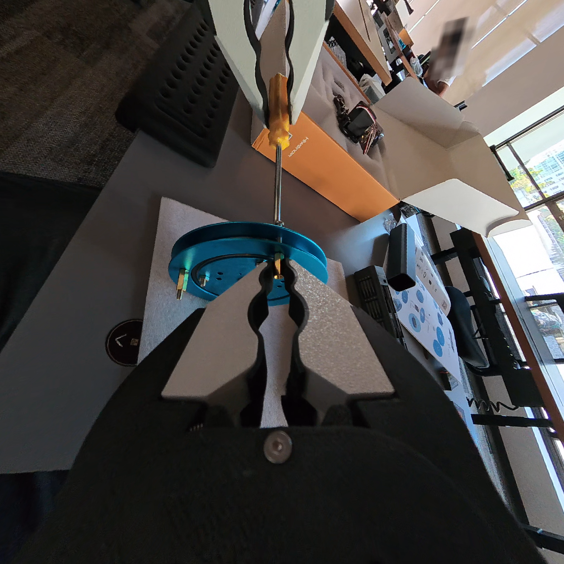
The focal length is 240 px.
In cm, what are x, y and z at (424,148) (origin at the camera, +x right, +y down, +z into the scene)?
(37.7, -35.4, 62.6)

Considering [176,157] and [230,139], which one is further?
[230,139]

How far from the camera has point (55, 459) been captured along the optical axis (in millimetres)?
134

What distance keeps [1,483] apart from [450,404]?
0.826 feet

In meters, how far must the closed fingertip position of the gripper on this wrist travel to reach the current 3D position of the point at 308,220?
0.253

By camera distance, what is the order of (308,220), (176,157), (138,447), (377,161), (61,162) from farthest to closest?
(61,162) > (377,161) > (308,220) > (176,157) > (138,447)

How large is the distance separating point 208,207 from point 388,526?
277mm

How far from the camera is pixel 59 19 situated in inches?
39.65

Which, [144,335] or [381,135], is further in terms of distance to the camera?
[381,135]

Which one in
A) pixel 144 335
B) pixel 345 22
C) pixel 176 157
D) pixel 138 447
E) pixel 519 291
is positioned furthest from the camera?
pixel 519 291

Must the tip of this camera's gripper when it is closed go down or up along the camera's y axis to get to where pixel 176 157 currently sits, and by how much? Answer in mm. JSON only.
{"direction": "up", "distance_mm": 125}

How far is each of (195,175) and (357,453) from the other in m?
0.296

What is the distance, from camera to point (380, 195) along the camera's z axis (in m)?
0.437

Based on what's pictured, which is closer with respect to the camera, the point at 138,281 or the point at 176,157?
the point at 138,281

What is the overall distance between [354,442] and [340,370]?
0.070 feet

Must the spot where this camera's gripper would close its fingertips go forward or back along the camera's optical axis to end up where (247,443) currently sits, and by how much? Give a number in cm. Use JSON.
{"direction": "back", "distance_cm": 10.2}

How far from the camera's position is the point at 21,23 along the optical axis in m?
0.903

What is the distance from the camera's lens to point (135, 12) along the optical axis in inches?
51.30

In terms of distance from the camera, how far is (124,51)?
45.53 inches

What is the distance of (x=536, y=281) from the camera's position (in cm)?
270.1

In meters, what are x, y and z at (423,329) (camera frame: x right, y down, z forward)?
(0.303, 0.101, 0.508)

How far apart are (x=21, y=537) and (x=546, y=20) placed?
6325 mm

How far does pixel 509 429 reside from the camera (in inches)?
92.56

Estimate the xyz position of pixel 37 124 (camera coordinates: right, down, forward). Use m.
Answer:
(-0.849, -0.548, 0.823)

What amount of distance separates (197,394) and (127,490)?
0.88 inches

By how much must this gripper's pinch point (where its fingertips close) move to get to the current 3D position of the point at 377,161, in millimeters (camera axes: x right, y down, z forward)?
(202, -240, 343)

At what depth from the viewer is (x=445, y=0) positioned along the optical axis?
4.726 meters
